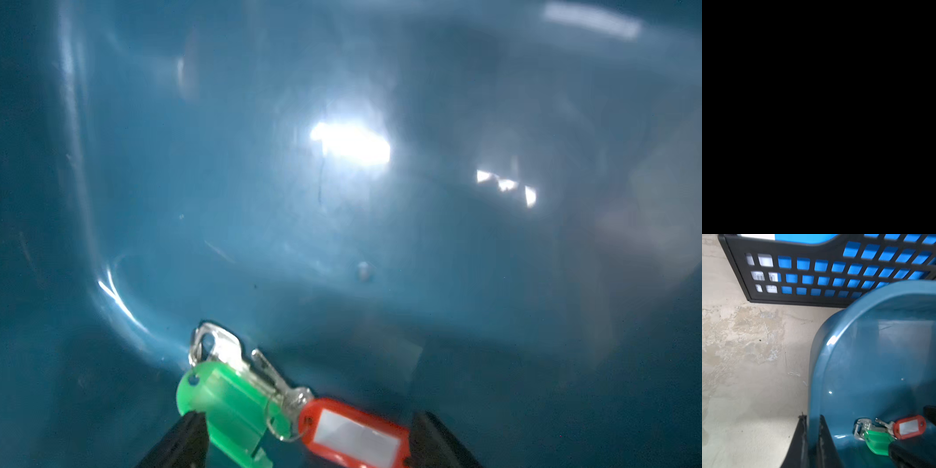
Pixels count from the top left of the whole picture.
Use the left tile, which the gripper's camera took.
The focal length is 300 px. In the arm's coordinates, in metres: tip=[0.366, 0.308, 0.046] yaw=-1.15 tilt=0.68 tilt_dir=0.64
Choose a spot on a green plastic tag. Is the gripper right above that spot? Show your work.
Green plastic tag: pixel (222, 408)
Spot straight below the gripper: (316, 417)
Error right in the picture ≈ -0.032 m
Error up in the picture ≈ 0.004 m
Picture right, in the arm's axes = (cos(yaw), sin(yaw)) = (cos(-1.15), sin(-1.15)) = (0.408, -0.913)
Picture up, in the arm's axes = (-sin(yaw), cos(yaw)) = (0.913, 0.408)
Move = error right · picture right + error up · picture up = -0.032 · (0.408, -0.913) + 0.004 · (0.913, 0.408) = (-0.009, 0.031) m
New position = tip + move = (0.366, 0.308) + (-0.009, 0.031) = (0.357, 0.339) m
Length of the move = √((-0.009)² + 0.031²) = 0.032 m
Lined up (within 0.02 m)? 0.032 ≥ 0.02, so no
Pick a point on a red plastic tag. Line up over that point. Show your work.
Red plastic tag: pixel (357, 440)
Spot straight below the gripper: (316, 417)
Error right in the picture ≈ 0.015 m
Error up in the picture ≈ -0.007 m
Picture right, in the arm's axes = (cos(yaw), sin(yaw)) = (cos(-1.15), sin(-1.15)) = (0.408, -0.913)
Picture up, in the arm's axes = (-sin(yaw), cos(yaw)) = (0.913, 0.408)
Move = error right · picture right + error up · picture up = 0.015 · (0.408, -0.913) + (-0.007) · (0.913, 0.408) = (0.000, -0.017) m
New position = tip + move = (0.366, 0.308) + (0.000, -0.017) = (0.366, 0.291) m
Length of the move = √(0.000² + (-0.017)²) = 0.017 m
Lined up before the move (within 0.02 m)? 0.017 < 0.02, so yes
